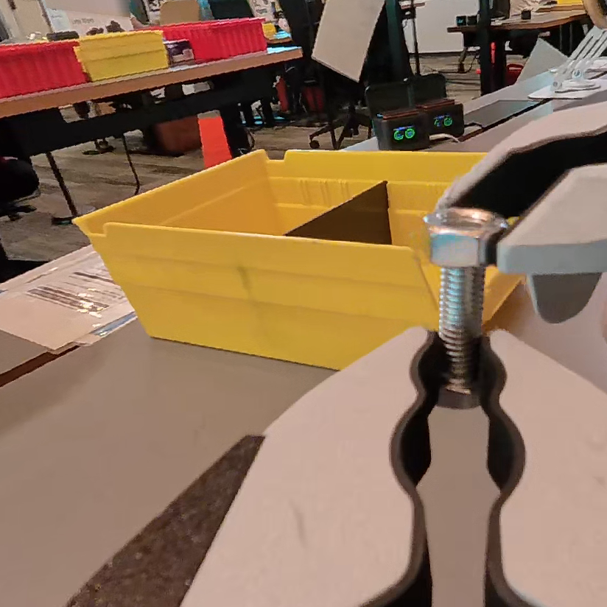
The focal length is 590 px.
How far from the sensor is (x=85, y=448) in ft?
1.36

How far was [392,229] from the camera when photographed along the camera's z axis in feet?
1.89

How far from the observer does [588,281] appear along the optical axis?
0.17 m

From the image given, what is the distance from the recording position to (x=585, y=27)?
15.592 feet

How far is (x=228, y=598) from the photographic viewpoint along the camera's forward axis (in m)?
0.07

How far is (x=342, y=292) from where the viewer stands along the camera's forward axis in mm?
382

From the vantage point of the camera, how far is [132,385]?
0.48 metres
